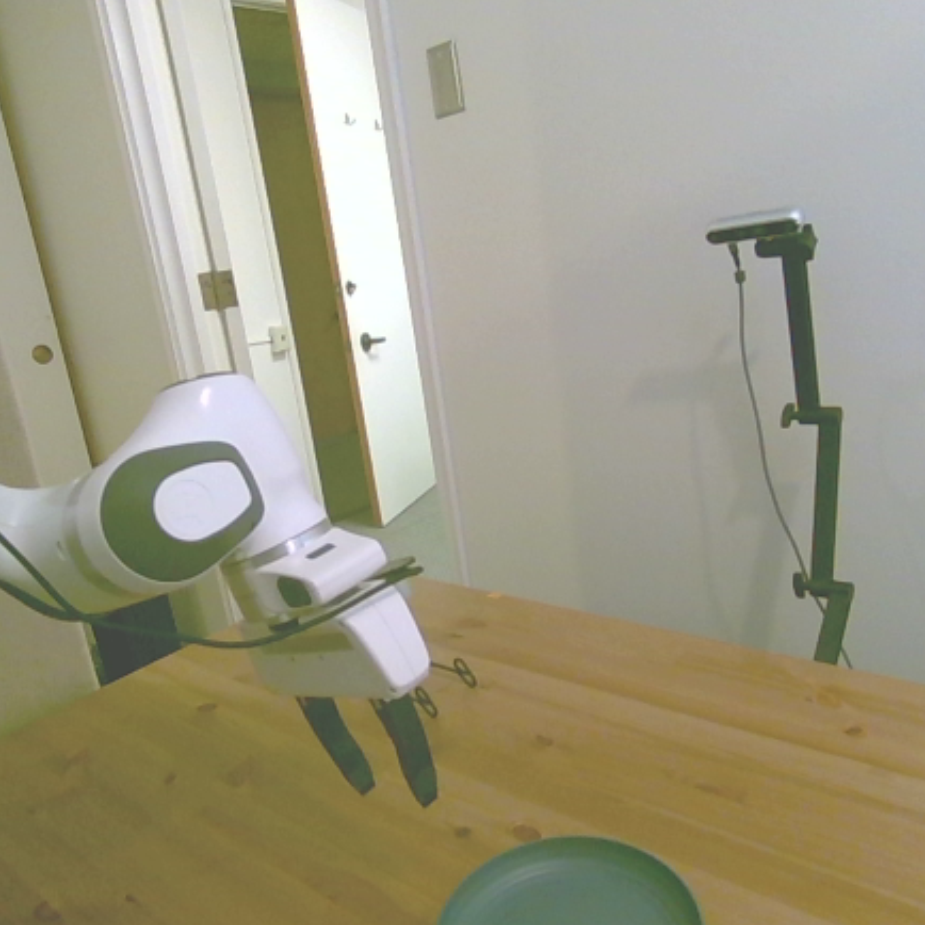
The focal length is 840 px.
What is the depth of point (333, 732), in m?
0.679
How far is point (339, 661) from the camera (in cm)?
60.1
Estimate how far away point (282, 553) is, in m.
0.591
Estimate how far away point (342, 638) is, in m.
0.591
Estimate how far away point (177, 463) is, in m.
0.521
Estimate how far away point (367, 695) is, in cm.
60.8
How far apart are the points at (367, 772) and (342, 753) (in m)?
0.030
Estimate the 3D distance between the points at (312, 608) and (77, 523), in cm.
15.9
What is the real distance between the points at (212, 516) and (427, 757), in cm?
24.5
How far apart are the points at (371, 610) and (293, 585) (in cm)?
5.7
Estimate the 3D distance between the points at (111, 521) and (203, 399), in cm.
11.3
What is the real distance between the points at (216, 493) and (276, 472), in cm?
6.4
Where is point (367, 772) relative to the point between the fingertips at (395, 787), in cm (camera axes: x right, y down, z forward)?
-2.6, 0.0, 3.1
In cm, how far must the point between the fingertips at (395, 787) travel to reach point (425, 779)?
5.1
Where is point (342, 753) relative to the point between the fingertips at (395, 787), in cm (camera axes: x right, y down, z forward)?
-4.5, -2.0, 1.9
